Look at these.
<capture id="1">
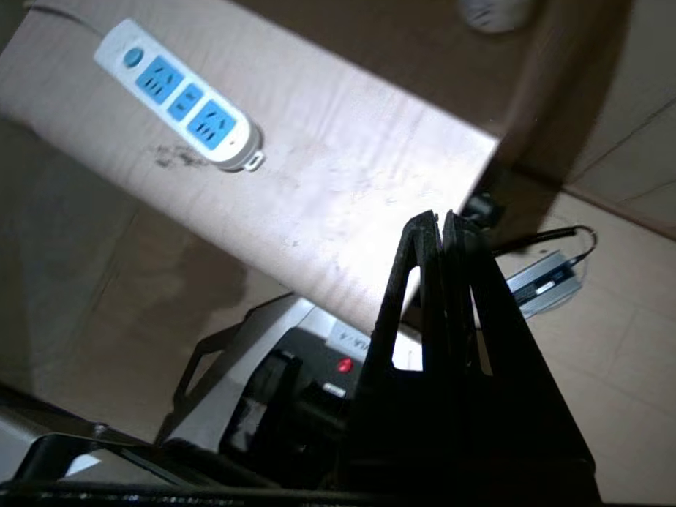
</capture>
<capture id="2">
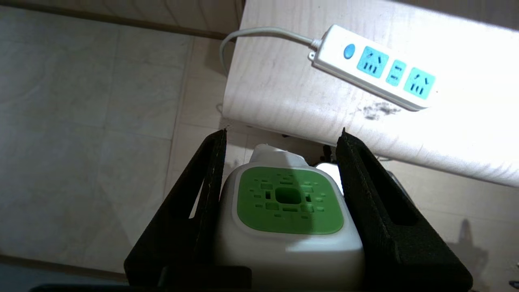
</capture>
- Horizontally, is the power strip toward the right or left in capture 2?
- Right.
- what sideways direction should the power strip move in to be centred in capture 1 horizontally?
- Right.
